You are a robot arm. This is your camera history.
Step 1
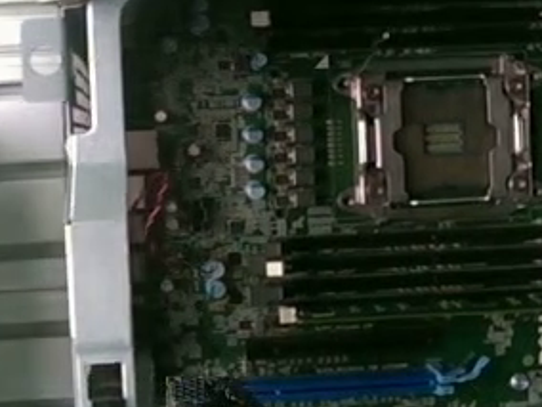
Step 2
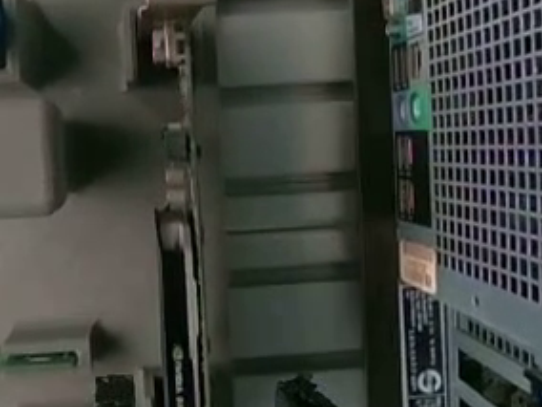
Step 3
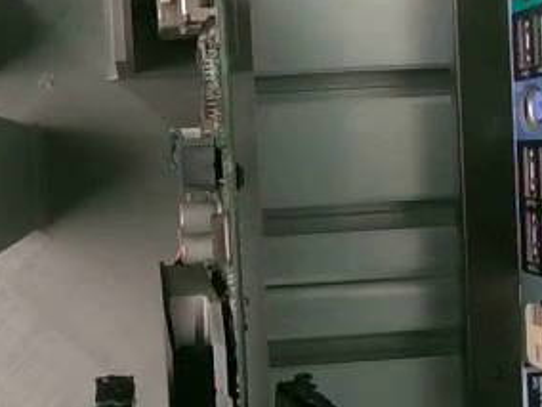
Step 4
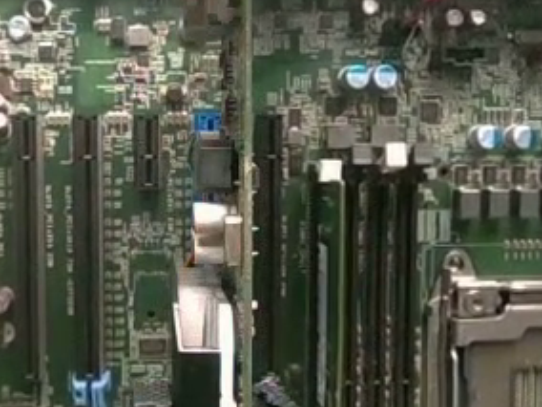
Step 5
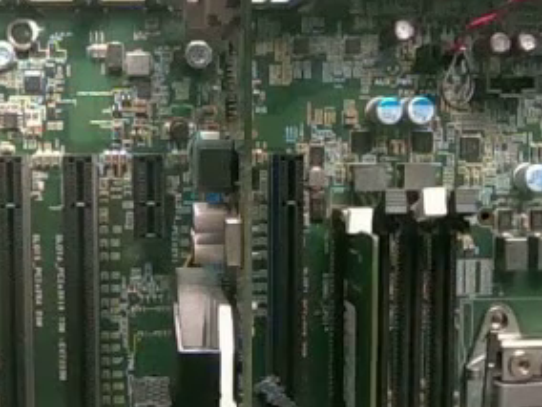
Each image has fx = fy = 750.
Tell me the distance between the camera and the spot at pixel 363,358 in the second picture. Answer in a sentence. It's roughly 342 millimeters from the lens.
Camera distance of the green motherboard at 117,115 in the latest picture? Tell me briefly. Somewhere near 221 millimeters.
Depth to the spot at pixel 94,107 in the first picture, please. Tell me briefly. Roughly 216 millimeters from the viewpoint.
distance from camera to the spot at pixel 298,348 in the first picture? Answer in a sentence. The spot at pixel 298,348 in the first picture sits about 366 millimeters away.
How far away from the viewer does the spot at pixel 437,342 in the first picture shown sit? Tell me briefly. Maybe 378 millimeters.
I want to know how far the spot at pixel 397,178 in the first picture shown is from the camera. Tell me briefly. Roughly 365 millimeters.
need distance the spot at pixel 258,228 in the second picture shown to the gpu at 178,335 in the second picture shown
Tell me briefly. Best guess: 94 millimeters.
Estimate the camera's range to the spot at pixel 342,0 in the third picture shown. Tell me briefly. Estimated at 228 millimeters.
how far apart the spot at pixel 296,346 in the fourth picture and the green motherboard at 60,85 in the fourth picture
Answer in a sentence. I'd say 122 millimeters.
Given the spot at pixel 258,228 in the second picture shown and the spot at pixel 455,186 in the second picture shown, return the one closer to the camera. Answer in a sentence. The spot at pixel 455,186 in the second picture shown is nearer.
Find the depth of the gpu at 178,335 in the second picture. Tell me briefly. About 250 millimeters from the camera.
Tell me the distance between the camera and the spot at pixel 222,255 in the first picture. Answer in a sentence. The depth is 360 millimeters.
